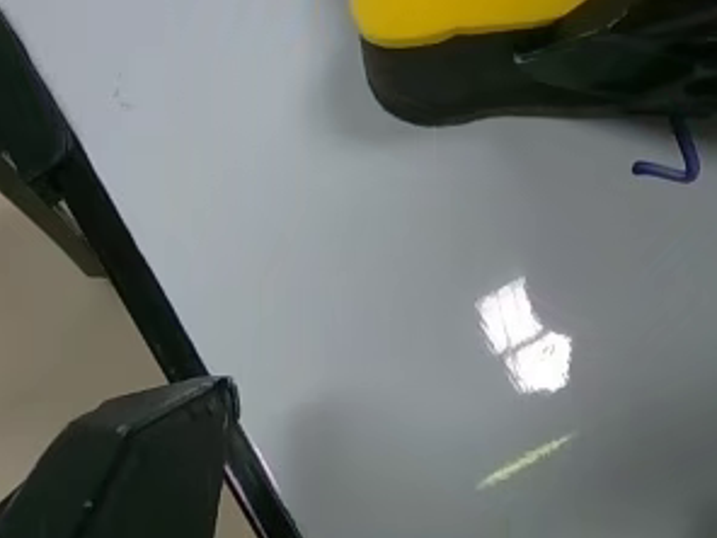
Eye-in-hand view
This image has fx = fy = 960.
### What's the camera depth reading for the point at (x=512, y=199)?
Roughly 14.1 centimeters.

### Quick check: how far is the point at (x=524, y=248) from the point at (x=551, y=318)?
I get 1.1 centimeters.

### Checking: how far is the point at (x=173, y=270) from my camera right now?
Estimated at 13.8 centimeters.

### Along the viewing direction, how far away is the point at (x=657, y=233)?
13.9 centimeters or so.

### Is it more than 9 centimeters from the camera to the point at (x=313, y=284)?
Yes

